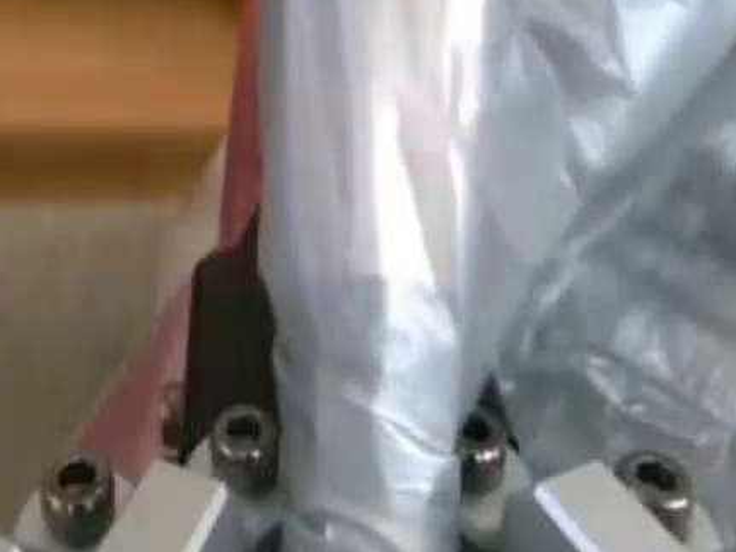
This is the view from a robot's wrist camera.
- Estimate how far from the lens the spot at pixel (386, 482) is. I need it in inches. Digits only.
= 3.7
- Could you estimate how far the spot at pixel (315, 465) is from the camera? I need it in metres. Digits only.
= 0.097
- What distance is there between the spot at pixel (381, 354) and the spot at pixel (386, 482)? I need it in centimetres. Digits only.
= 1.1
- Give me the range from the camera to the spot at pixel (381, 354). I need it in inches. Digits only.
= 3.8
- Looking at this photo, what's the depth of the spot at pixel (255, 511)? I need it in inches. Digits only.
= 4.0
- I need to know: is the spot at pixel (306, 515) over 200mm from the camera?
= No
